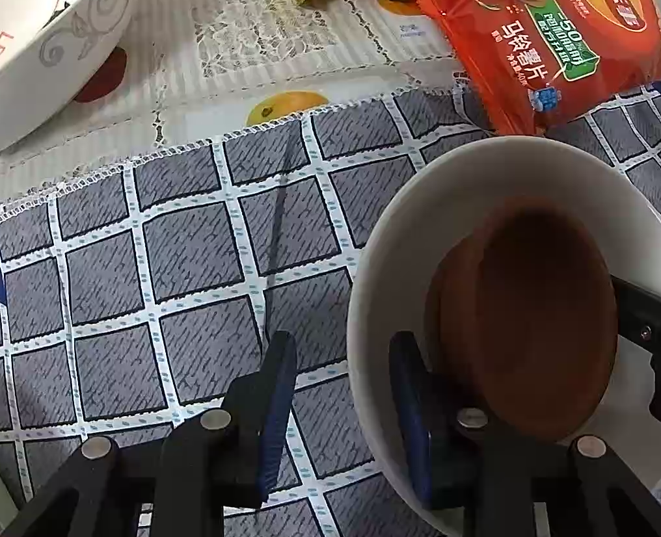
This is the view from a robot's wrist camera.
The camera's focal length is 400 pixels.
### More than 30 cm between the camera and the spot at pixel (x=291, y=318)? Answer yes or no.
no

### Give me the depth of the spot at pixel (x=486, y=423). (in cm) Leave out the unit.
7.5

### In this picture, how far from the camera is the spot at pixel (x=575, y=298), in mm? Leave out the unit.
114

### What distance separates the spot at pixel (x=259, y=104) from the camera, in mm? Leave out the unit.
172

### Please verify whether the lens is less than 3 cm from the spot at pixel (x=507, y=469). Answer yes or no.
no

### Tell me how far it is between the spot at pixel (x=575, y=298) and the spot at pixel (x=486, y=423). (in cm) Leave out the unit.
6.5

